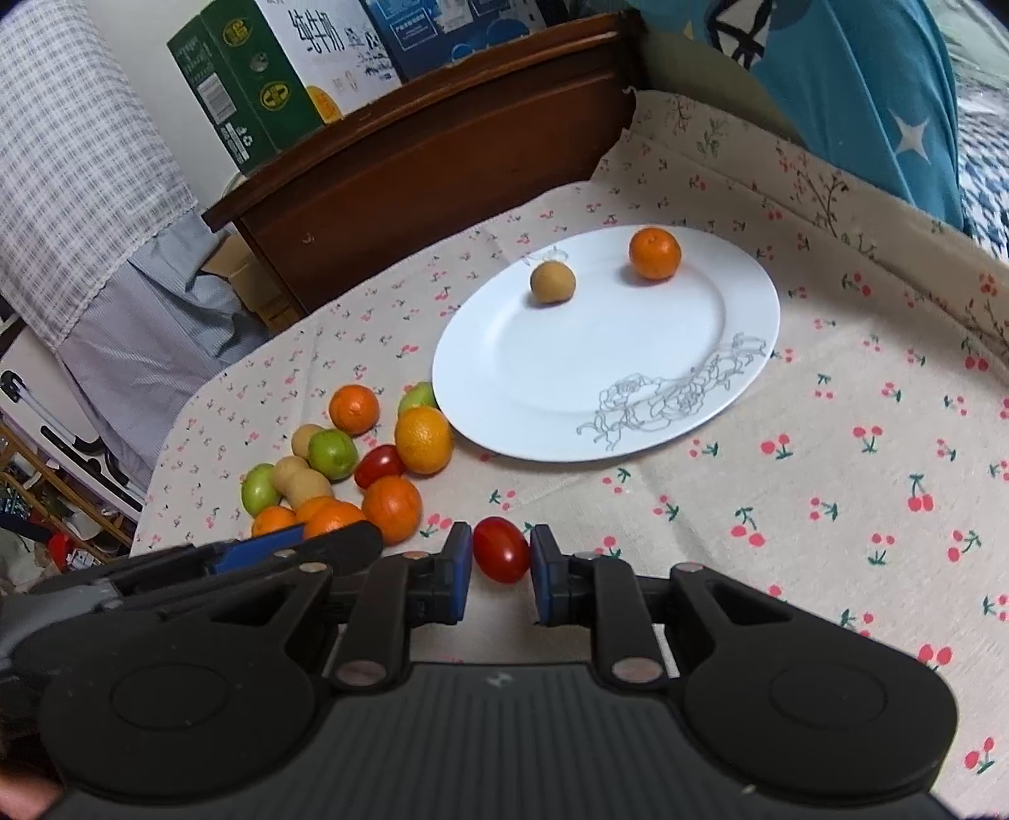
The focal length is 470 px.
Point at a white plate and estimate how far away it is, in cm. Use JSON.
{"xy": [622, 368], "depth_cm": 23.9}
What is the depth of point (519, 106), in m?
0.376
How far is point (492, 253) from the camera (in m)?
0.393
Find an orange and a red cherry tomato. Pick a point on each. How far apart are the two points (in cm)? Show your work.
Orange: at (390, 505), depth: about 21.5 cm
Red cherry tomato: at (499, 542), depth: about 14.9 cm
Difference in the image plane: about 5.1 cm
Depth difference = 21.5 - 14.9 = 6.6 cm
Straight-line distance = sqrt(difference in the image plane^2 + depth difference^2) = sqrt(5.1^2 + 6.6^2) = 8.3 cm
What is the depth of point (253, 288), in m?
0.624
